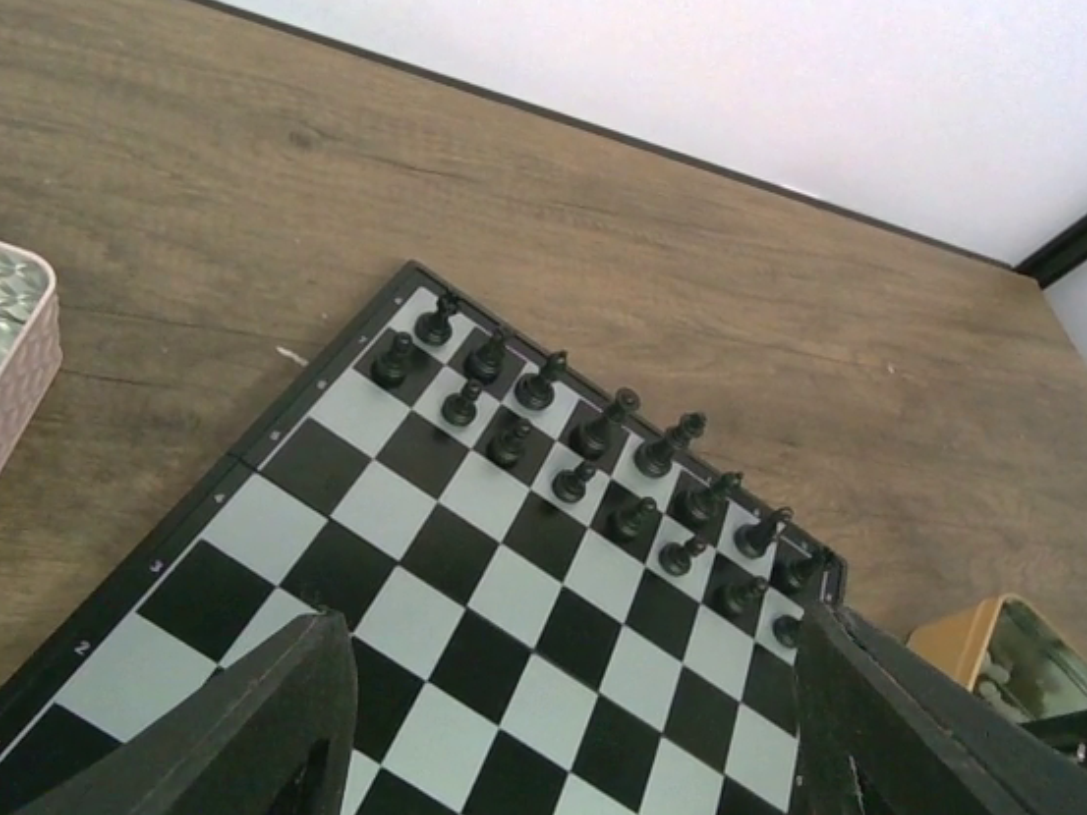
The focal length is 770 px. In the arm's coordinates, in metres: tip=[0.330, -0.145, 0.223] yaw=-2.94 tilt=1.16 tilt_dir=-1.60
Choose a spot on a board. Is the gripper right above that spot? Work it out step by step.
Board: at (557, 688)
Going straight down, the gripper lands: below the image
Gap right in the image ≈ 0.091 m
Gap up in the image ≈ 0.059 m
Image right, in the arm's axes = (cos(yaw), sin(yaw)) = (cos(-2.94), sin(-2.94)) = (-0.980, -0.200)
Image up, in the arm's axes = (-sin(yaw), cos(yaw)) = (0.200, -0.980)
Move = gap right × image right + gap up × image up = 0.091 × (-0.980, -0.200) + 0.059 × (0.200, -0.980) = (-0.077, -0.076) m
Target = tip + move = (0.330, -0.145) + (-0.077, -0.076) = (0.253, -0.221) m
Length of the move = √((-0.077)² + (-0.076)²) = 0.108 m
Lined up (within 0.02 m)? 0.108 ≥ 0.02, so no
